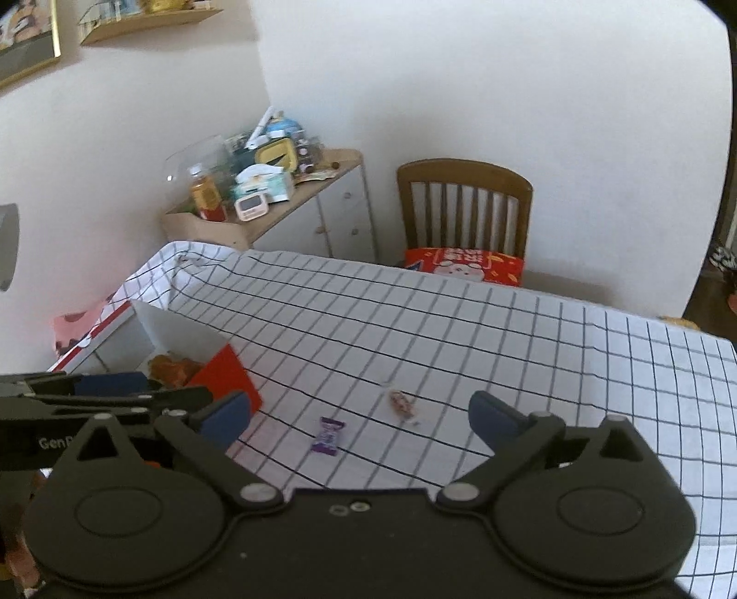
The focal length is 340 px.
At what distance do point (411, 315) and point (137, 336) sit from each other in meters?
0.451

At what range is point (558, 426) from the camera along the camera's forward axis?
3.01 inches

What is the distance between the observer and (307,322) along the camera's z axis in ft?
1.710

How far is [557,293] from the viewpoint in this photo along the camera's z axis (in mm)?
1092

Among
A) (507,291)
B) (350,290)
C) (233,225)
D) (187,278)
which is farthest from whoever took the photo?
(233,225)

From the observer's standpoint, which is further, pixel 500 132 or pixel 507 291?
pixel 500 132

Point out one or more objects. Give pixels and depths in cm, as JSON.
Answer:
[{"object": "small orange wrapped candy", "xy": [401, 404], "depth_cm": 37.4}, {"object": "small purple candy", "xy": [328, 436], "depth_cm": 35.2}]

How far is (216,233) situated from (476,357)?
647mm

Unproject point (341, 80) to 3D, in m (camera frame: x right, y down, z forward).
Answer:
(-0.067, -0.779, 0.954)

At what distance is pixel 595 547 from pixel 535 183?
1098mm

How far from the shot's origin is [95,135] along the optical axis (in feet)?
1.907

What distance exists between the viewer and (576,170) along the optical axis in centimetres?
81.2

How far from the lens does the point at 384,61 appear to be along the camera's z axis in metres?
0.857

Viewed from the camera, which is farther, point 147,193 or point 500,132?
point 500,132

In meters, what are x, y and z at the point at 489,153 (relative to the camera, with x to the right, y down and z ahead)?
(0.392, -0.492, 0.919)

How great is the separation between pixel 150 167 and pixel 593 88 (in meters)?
1.258

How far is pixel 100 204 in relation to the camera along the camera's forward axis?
2.147ft

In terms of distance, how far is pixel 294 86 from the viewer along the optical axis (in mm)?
1026
